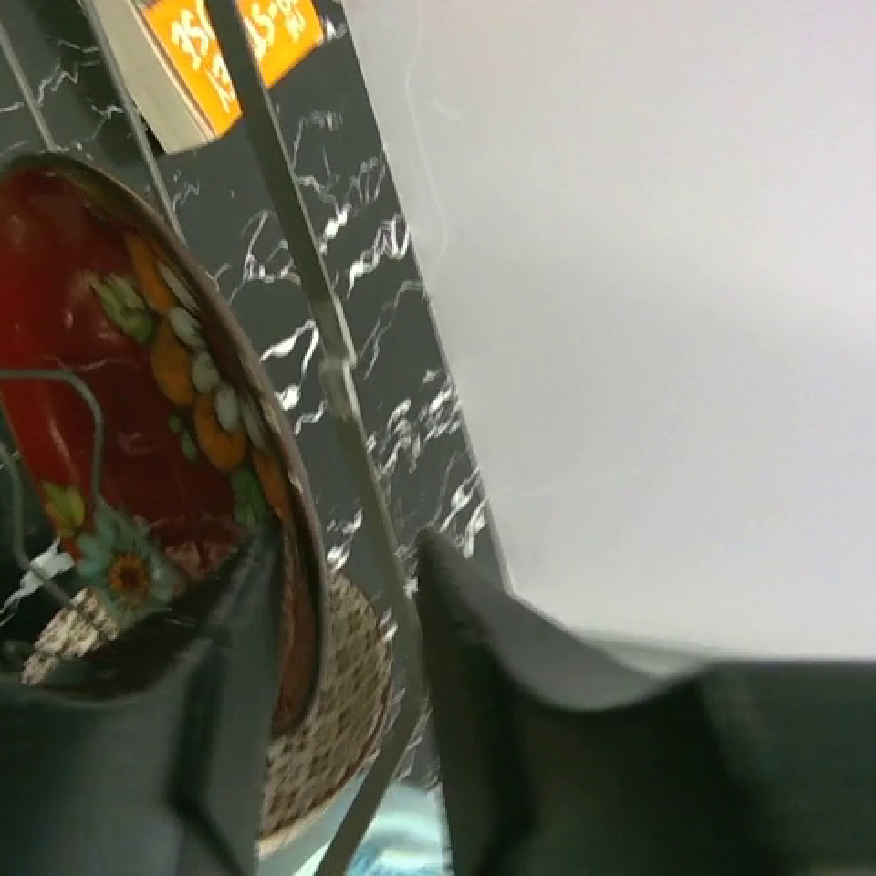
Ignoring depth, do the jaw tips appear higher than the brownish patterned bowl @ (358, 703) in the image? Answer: Yes.
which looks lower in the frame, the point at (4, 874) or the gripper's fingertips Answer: In the frame, the point at (4, 874) appears lower than the gripper's fingertips.
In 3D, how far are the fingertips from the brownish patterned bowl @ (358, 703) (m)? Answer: Looks like 0.086 meters.
